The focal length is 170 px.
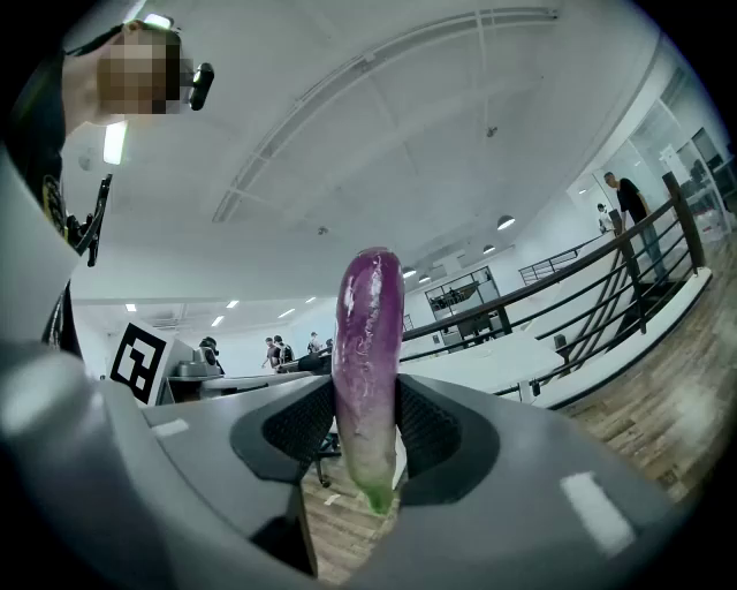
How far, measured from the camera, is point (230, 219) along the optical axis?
2395mm

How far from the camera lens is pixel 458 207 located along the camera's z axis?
4.74m

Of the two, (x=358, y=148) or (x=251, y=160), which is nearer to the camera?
(x=251, y=160)

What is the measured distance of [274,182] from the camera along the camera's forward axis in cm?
225.3

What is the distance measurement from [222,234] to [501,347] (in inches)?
156.44

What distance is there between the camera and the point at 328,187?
277.9 cm

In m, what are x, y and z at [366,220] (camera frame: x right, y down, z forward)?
(-0.047, -1.807, 4.170)

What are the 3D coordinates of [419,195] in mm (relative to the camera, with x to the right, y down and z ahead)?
(1241, -2373, 3828)

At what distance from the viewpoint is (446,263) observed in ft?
22.95

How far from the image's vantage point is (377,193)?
3.36 meters

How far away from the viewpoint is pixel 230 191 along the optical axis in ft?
6.08

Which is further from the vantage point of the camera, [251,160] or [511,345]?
[251,160]

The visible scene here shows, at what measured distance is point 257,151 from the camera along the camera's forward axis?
1536mm

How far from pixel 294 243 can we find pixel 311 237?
0.42 metres

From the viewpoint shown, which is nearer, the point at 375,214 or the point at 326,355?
the point at 326,355

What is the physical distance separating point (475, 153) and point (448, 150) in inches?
31.11

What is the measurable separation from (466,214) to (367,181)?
4.06 metres
